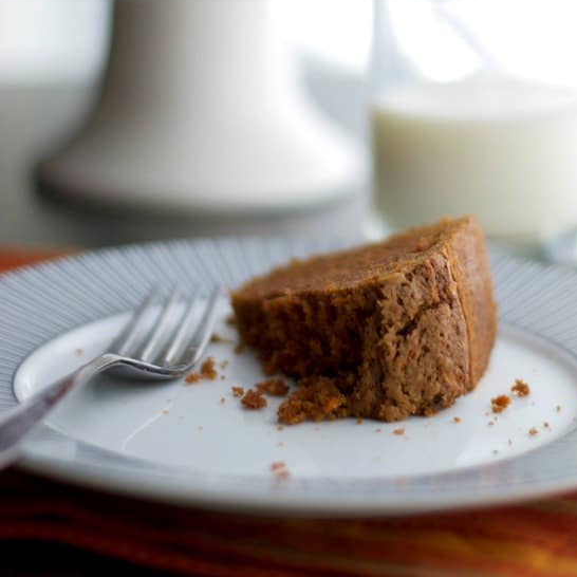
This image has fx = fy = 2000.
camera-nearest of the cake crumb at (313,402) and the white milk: cake crumb
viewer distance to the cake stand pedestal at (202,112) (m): 0.84
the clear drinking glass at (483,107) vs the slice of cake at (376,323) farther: clear drinking glass
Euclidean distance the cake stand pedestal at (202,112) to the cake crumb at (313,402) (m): 0.29
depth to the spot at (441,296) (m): 0.57
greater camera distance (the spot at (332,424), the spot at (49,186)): spot at (49,186)
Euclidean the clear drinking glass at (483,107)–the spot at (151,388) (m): 0.21
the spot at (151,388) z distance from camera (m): 0.57
